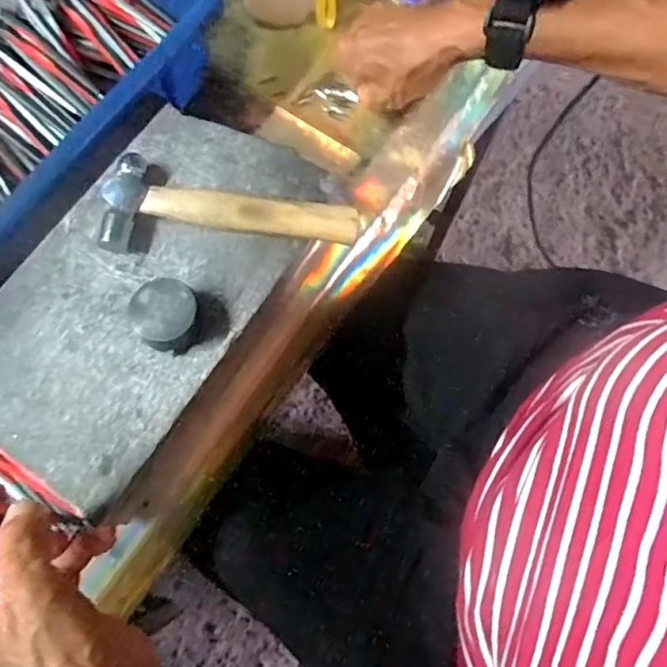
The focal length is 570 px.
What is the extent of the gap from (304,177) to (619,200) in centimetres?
89.9

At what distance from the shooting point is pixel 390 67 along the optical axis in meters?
0.382

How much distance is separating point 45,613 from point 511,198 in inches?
39.29

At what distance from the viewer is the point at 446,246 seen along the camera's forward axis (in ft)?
3.282

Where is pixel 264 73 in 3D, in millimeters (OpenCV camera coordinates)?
(-56, -214, 471)

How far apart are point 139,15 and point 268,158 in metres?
0.157

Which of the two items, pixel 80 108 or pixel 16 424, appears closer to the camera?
pixel 16 424

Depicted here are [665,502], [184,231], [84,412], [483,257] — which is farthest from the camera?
[483,257]

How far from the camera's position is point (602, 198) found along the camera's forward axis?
106.0 centimetres

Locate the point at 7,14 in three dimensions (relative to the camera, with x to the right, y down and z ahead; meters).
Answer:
(-0.215, -0.210, 0.378)

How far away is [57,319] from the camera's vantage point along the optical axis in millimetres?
327

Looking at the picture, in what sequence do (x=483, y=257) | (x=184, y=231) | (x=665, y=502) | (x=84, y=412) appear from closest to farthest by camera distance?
(x=665, y=502), (x=84, y=412), (x=184, y=231), (x=483, y=257)

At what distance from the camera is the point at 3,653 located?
0.199 m

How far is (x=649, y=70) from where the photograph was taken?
1.045 feet

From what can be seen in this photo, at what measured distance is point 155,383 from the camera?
0.322 meters

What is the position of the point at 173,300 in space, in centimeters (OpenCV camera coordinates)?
(-8.8, -1.8, 31.7)

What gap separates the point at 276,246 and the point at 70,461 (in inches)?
6.56

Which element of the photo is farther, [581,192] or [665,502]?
[581,192]

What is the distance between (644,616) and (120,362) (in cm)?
27.4

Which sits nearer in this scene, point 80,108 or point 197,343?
point 197,343

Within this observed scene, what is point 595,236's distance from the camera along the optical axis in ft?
3.406

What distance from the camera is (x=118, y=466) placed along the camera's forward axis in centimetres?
31.1

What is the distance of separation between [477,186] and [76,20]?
2.591 ft
